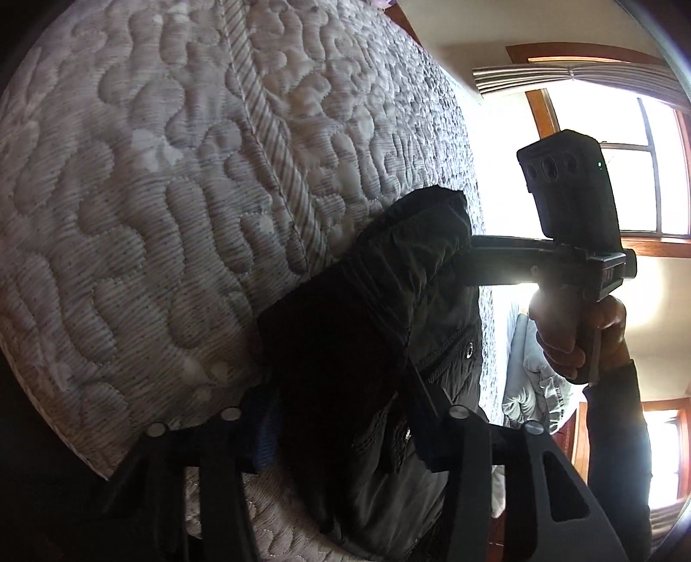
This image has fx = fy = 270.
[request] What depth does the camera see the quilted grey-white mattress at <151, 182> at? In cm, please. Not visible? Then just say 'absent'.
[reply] The distance between the lens and the quilted grey-white mattress at <151, 182> is 6.5 cm.
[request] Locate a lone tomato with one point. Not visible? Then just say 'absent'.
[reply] absent
